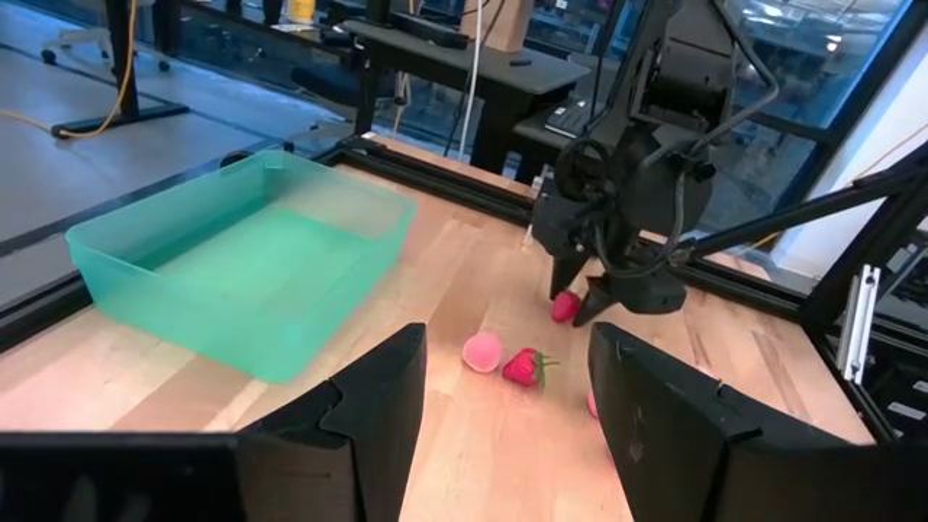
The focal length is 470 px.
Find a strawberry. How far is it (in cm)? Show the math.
Position in the image: (524, 370)
Edges: (511, 359), (544, 378)
Size in the image = √((544 - 511)² + (378 - 359)²) = 38 px
Real size ≈ 3.4 cm
Distance = focal length · real size / size in the image = 470 · 3.4 / 38 = 42.1 cm
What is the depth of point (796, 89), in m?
2.83
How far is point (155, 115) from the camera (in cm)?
276.2
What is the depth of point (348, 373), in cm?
7.8
